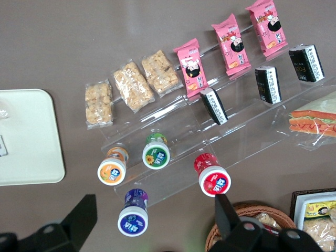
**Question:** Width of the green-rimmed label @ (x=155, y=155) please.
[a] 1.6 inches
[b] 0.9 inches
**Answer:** a

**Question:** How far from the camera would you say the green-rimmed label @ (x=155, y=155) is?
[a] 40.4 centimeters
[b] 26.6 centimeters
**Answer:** a

